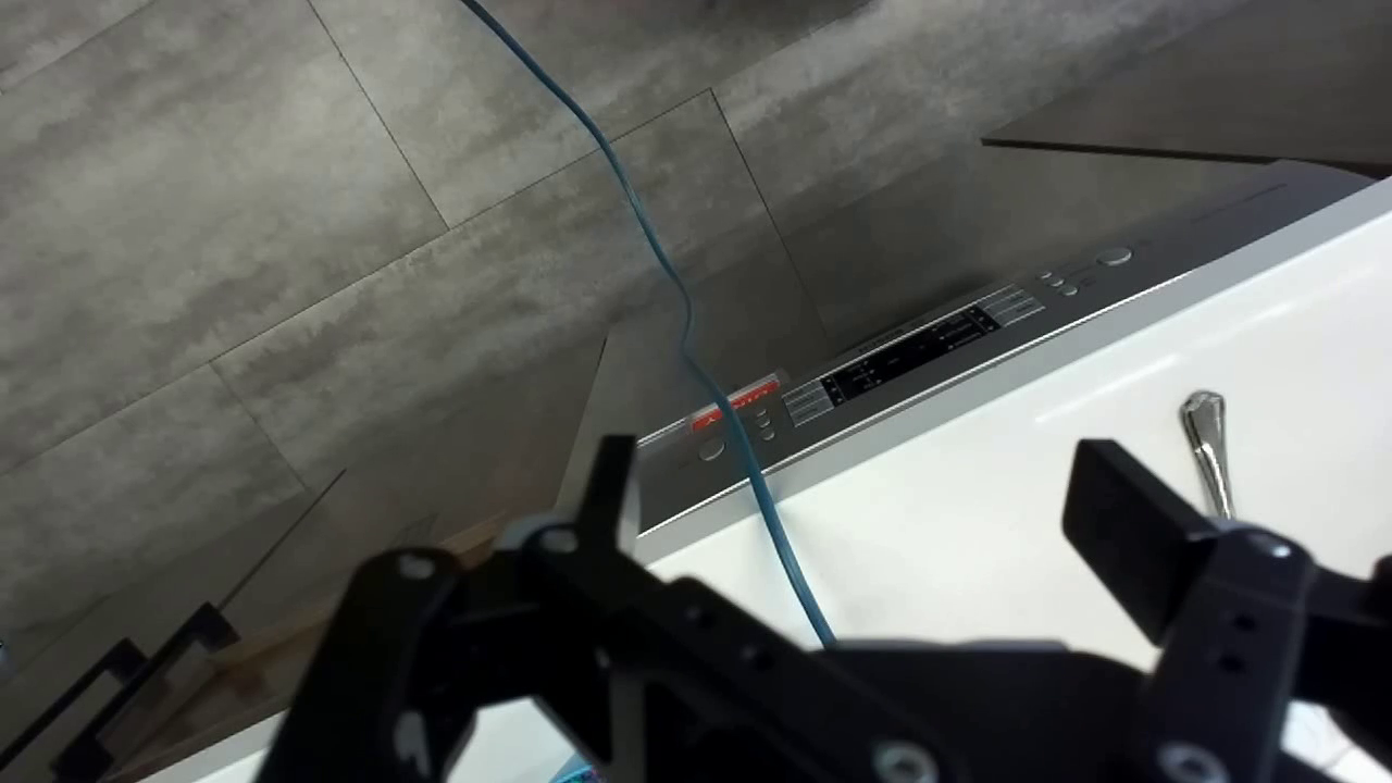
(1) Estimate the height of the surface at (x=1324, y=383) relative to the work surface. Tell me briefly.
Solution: Its height is 0.0 inches.
